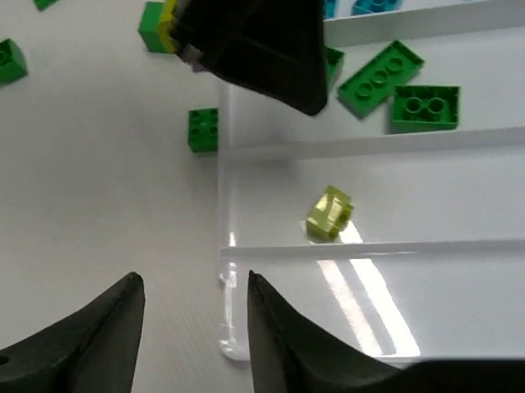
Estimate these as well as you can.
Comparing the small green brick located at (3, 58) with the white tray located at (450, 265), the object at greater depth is the small green brick.
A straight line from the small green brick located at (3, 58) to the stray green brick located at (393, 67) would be 15 in long.
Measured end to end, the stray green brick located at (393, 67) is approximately 3 in.
